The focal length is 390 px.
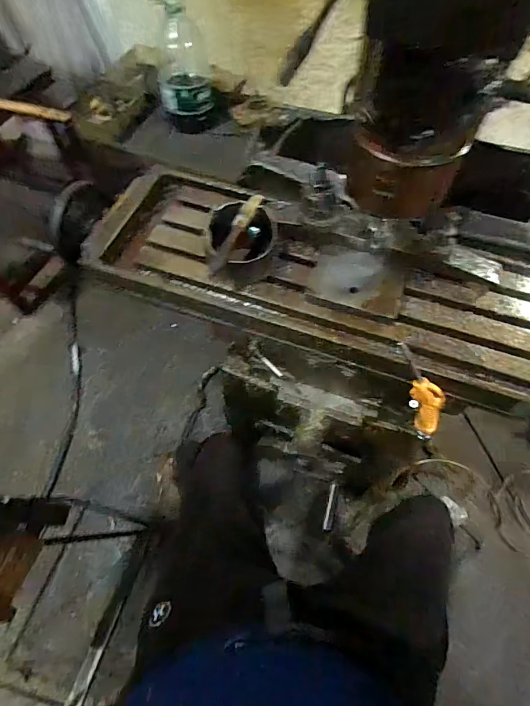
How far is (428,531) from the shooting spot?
0.621 m

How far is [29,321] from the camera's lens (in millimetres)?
1702

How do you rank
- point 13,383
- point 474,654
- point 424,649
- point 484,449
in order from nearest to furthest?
point 424,649, point 474,654, point 484,449, point 13,383

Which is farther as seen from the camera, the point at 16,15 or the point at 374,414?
the point at 16,15

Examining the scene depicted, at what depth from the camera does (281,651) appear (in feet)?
1.354

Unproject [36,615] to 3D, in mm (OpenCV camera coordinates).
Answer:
(-643, 742, 1134)

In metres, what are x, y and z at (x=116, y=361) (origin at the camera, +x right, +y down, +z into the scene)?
(-0.560, 0.031, 1.496)

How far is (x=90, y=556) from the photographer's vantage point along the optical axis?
4.007 feet

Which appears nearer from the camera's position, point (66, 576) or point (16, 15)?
point (66, 576)

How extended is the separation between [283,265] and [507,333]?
0.333m

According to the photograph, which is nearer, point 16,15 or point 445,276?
point 445,276

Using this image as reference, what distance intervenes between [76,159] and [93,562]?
1495 mm

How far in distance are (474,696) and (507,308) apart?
1168mm

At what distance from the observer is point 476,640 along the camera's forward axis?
43.88 inches

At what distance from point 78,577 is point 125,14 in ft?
7.304

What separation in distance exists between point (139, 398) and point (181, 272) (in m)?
0.929

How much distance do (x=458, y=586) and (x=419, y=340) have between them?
108.0 centimetres

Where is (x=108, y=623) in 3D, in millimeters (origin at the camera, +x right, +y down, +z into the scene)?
(-347, 600, 885)

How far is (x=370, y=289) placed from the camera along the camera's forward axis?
550mm

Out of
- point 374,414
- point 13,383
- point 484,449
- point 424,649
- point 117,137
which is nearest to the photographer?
point 424,649

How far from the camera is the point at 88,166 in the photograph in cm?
161.2

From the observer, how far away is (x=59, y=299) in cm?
165.1

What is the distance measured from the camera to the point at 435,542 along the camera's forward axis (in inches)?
23.88
